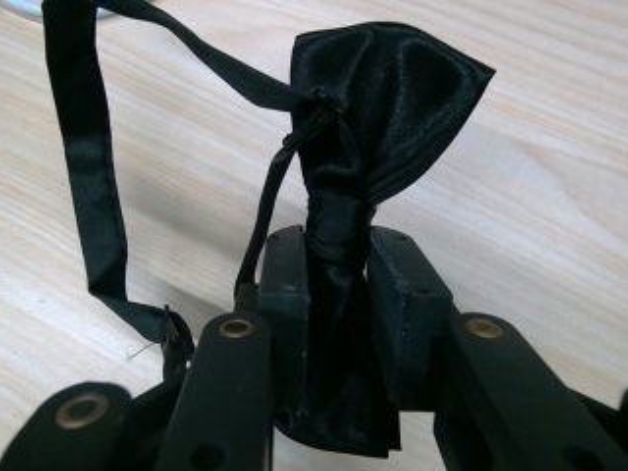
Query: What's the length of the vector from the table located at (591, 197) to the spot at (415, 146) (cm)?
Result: About 11.8 cm.
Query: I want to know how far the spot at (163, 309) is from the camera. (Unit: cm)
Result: About 16.7 cm.
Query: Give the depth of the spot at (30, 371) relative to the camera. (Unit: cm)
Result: About 16.7 cm.
